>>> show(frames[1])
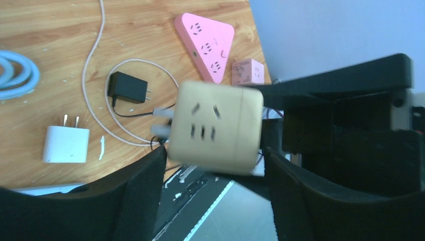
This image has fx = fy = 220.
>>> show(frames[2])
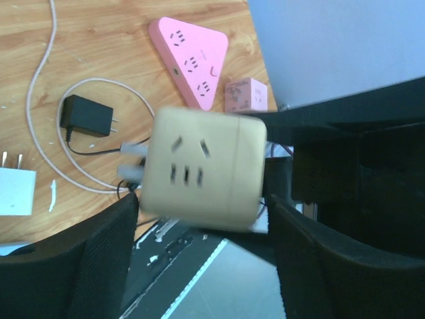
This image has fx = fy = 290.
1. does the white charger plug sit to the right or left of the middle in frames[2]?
left
